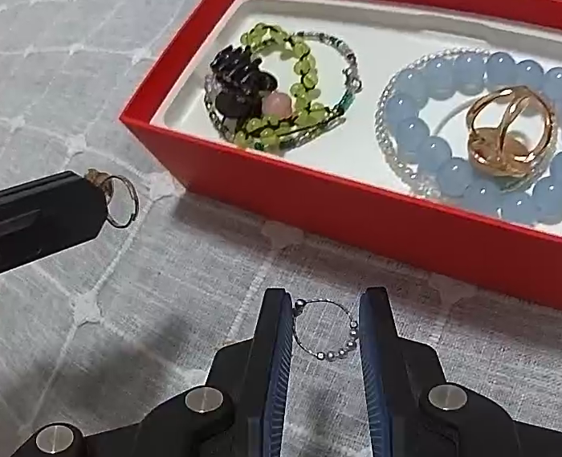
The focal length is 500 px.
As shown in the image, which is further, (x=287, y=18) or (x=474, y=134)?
(x=287, y=18)

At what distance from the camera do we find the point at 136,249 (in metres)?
0.22

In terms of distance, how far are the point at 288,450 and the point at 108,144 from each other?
182 millimetres

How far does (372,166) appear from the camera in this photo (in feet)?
0.53

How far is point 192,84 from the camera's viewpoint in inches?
7.91

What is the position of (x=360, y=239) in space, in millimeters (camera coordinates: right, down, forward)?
(29, 4, 177)

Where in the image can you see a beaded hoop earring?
[323, 331]

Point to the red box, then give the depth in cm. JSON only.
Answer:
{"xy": [368, 202], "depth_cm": 14.2}

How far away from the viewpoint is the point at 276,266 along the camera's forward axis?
0.20m

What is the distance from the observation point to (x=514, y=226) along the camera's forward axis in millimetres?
115

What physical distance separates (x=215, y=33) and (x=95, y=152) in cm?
9.9

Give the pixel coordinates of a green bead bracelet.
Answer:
(299,95)

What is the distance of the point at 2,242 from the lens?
0.363 ft

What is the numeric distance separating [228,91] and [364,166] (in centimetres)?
5.9

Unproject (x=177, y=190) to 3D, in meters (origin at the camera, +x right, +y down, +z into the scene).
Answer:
(-0.049, -0.017, 0.229)

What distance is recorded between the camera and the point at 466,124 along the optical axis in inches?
5.76

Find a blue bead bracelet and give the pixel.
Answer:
(484,130)

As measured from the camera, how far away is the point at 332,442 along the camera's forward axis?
156 mm

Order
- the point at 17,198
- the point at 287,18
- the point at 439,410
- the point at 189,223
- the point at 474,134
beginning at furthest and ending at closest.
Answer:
the point at 189,223, the point at 287,18, the point at 474,134, the point at 17,198, the point at 439,410

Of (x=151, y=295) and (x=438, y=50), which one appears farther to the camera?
(x=151, y=295)

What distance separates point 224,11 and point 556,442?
20.8 centimetres
